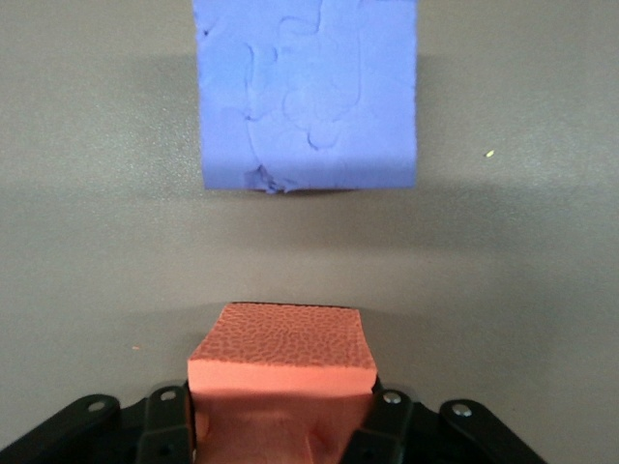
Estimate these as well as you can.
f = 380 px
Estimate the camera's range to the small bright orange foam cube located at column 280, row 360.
approx. 12.1 cm
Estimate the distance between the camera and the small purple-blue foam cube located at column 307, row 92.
approx. 10.4 cm
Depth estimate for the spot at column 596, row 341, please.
approx. 17.8 cm
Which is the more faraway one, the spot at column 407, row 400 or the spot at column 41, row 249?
the spot at column 41, row 249
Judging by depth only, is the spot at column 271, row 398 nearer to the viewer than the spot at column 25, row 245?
yes
